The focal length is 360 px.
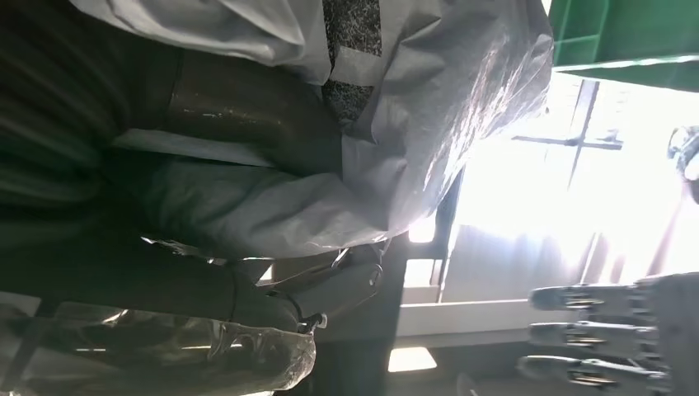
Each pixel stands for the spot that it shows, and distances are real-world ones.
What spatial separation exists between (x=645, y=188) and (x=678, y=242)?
1.607ft

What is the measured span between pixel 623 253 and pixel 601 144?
3.126 feet

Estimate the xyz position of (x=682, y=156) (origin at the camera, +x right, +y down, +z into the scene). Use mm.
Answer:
(2481, -343, 2613)

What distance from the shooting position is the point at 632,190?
110.95 inches

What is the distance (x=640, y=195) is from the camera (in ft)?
9.206

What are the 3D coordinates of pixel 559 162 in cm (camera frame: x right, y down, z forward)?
(155.1, -29.0, 259.1)

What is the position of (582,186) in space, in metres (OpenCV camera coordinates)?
(1.830, -0.128, 2.752)

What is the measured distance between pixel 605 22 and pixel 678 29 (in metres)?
0.066

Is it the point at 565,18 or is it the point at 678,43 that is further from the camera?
the point at 565,18

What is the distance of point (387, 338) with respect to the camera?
415mm

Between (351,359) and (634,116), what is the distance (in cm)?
331.8

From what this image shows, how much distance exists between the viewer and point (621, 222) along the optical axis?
2892mm

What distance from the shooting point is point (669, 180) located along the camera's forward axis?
2.683 metres

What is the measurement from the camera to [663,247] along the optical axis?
2804 mm

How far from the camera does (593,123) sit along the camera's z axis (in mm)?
2718

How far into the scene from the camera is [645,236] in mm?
2843

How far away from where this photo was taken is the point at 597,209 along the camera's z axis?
2.823 metres

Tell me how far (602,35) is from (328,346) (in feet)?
1.383

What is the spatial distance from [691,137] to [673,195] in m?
0.442
